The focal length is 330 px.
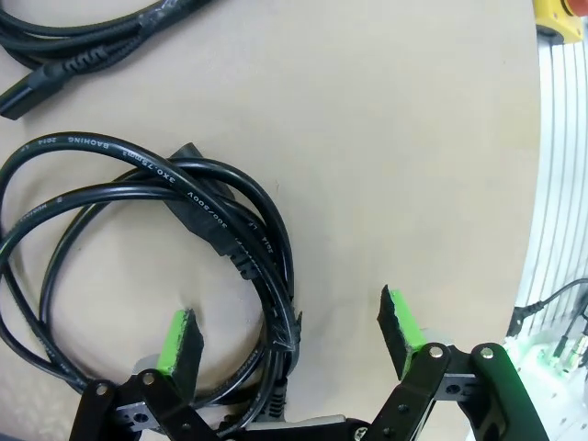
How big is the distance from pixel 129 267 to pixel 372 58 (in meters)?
0.148

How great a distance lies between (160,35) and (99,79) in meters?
0.033

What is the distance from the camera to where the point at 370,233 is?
0.512ft

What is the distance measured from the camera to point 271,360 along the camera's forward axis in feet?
0.479

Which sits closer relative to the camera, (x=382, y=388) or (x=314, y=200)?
(x=314, y=200)

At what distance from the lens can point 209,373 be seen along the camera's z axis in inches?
6.35

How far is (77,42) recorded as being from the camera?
4.08 inches

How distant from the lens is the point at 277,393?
0.152 meters

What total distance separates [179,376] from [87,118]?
0.114 meters

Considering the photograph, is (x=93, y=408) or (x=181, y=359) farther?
(x=181, y=359)

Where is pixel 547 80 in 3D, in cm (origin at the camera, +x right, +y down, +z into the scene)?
(31.7, -18.0, 28.9)

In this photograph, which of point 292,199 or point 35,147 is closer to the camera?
point 35,147

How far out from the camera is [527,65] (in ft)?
0.488

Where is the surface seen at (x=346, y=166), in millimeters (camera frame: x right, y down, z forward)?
(27, -27, 147)

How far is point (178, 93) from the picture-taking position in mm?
128

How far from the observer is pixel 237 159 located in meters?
0.139

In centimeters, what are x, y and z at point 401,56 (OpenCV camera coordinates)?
(5.4, -8.2, 13.8)

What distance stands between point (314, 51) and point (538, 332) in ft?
1.563

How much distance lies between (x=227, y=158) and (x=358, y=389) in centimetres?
14.8

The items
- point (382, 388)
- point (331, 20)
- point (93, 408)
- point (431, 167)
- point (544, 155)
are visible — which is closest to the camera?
point (93, 408)

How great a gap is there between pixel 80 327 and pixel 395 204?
172 millimetres

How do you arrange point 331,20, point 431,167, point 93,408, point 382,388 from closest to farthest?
point 93,408
point 331,20
point 431,167
point 382,388

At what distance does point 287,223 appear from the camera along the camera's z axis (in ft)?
0.488
